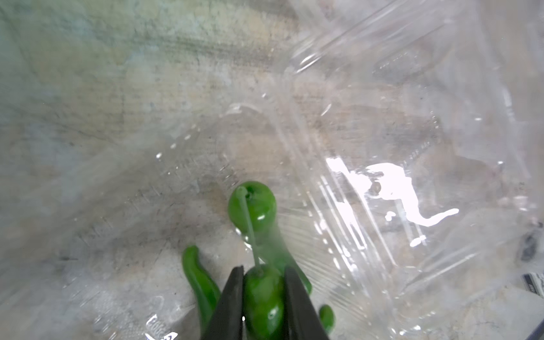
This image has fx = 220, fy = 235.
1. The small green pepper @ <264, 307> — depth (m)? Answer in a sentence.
Its depth is about 0.076 m.
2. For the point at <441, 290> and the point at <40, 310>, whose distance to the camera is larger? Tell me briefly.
The point at <441, 290>, by depth.
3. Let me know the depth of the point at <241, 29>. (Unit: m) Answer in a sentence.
I'd estimate 0.141 m.
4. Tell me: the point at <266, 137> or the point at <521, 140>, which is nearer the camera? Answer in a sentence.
The point at <266, 137> is closest.
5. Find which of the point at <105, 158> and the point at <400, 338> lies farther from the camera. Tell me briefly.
The point at <400, 338>, I'd say.
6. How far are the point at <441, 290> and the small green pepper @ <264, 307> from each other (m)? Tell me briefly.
About 0.276 m.
